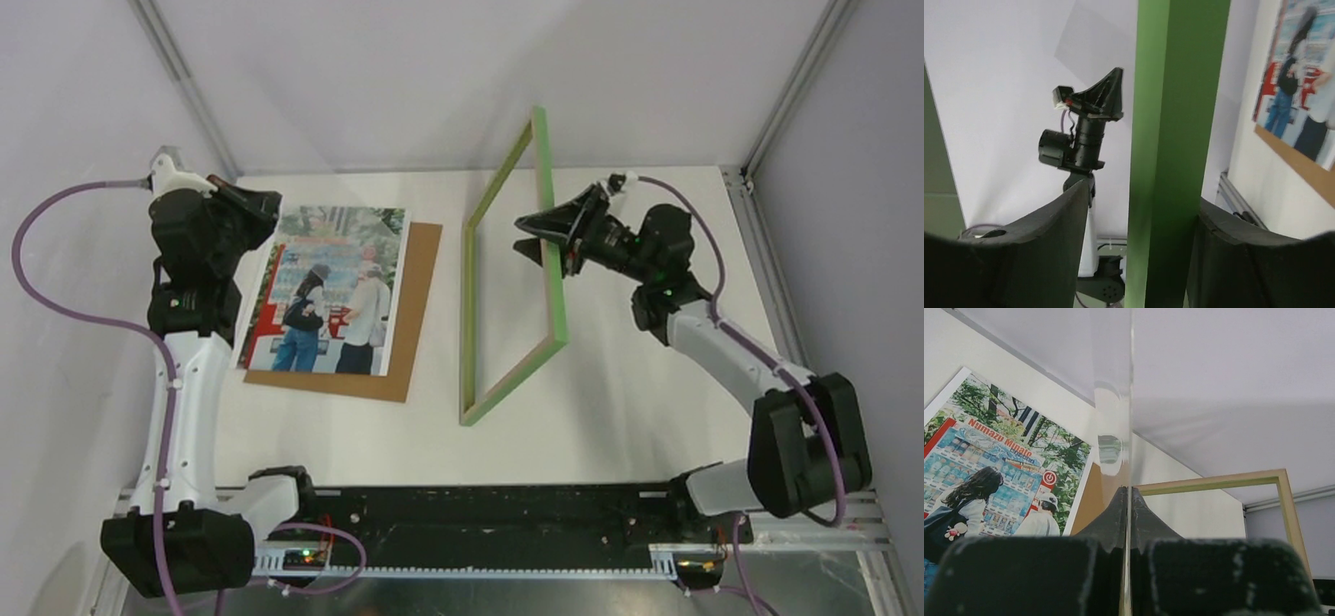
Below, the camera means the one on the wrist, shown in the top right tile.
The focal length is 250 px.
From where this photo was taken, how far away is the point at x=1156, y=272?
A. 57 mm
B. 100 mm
B

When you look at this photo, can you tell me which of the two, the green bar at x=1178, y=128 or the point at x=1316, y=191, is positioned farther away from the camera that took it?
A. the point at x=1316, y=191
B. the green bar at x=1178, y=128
A

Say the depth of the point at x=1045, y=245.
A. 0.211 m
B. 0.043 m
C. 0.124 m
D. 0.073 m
D

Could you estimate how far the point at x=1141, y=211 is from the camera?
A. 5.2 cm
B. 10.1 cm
B

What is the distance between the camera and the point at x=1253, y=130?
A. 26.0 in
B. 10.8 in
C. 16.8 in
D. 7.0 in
A

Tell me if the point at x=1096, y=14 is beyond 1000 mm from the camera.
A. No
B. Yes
A

